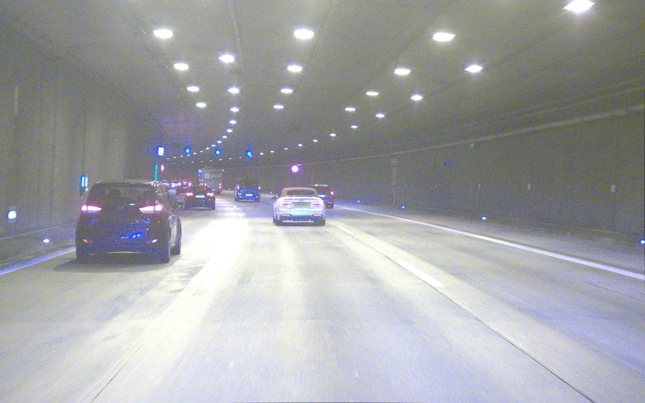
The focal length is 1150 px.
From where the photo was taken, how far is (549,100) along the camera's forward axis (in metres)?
42.2

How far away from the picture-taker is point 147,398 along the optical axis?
817cm

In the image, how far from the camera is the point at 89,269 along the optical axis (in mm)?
20153

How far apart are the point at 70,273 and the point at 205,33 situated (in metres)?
10.3

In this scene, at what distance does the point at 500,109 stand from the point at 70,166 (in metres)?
22.2

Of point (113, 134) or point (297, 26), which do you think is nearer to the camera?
point (297, 26)

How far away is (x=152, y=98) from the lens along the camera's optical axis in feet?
166

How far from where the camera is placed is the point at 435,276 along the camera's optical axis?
19.1 meters

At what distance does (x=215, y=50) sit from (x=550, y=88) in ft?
41.7

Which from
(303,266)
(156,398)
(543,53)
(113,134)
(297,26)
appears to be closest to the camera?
(156,398)

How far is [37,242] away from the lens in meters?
26.5

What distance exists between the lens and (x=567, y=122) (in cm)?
3849

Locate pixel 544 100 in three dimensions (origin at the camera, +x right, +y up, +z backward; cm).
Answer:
(845, 363, -4343)

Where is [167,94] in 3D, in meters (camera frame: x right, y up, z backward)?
(-6.60, 4.42, -49.69)

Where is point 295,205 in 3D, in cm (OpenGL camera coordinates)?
(-88, -27, -4038)

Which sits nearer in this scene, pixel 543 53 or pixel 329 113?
pixel 543 53

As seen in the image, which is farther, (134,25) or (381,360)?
(134,25)

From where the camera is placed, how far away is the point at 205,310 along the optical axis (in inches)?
543

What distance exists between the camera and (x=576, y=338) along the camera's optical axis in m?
11.5

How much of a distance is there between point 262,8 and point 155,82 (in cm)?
2056

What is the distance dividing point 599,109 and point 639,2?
51.8 ft

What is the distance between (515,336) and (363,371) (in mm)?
2833

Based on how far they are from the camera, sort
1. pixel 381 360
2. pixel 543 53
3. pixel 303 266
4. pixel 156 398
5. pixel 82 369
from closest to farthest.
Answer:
pixel 156 398 < pixel 82 369 < pixel 381 360 < pixel 303 266 < pixel 543 53
